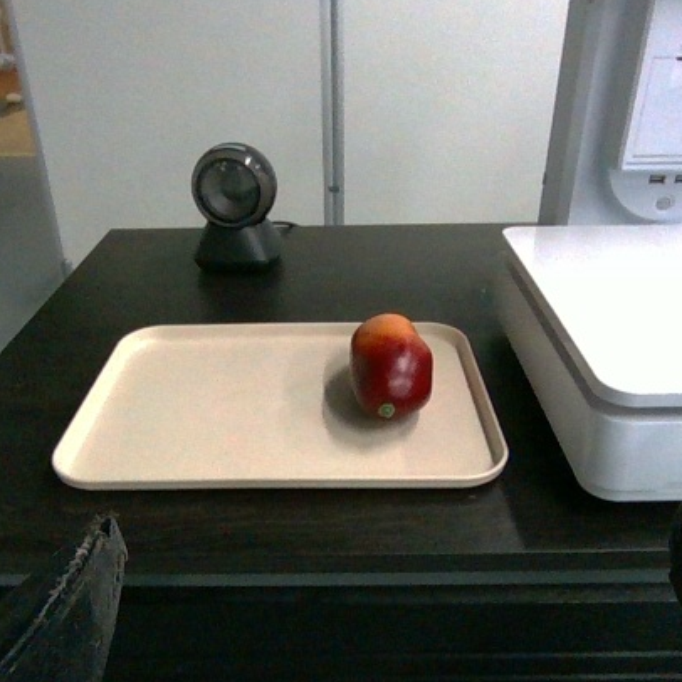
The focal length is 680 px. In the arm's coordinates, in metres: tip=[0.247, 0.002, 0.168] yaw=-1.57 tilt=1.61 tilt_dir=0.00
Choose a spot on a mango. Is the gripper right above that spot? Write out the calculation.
Mango: at (388, 365)
Going straight down, the gripper lands: below the picture
Offset right in the picture: about 0.030 m
Offset up in the picture: about 0.339 m
Picture right, in the arm's axes = (cos(yaw), sin(yaw)) = (cos(-1.57), sin(-1.57)) = (0.001, -1.000)
Picture up, in the arm's axes = (-sin(yaw), cos(yaw)) = (1.000, 0.001)
Move = offset right * picture right + offset up * picture up = 0.030 * (0.001, -1.000) + 0.339 * (1.000, 0.001) = (0.339, -0.030) m
Goal = tip + move = (0.247, 0.002) + (0.339, -0.030) = (0.586, -0.028) m
Distance to move = sqrt(0.339^2 + (-0.030)^2) = 0.340 m
Lined up (within 0.02 m)? 0.340 >= 0.02, so no
